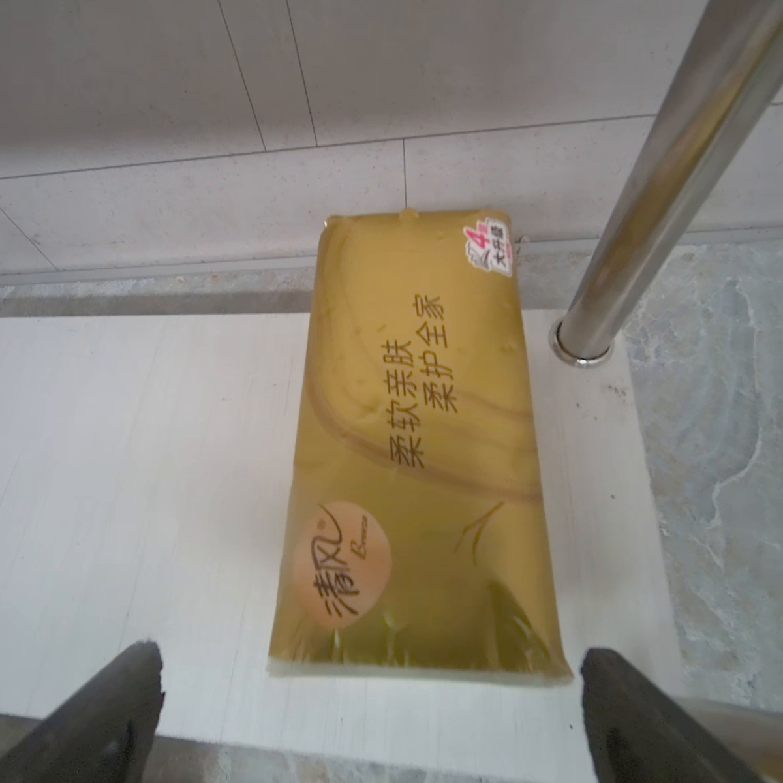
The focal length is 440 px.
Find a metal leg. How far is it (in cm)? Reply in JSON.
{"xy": [750, 39], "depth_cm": 10.7}
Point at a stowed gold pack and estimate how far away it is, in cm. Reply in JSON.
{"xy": [415, 575], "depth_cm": 12.0}
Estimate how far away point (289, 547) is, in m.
0.13
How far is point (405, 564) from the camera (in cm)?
12.1
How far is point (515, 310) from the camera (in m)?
0.16
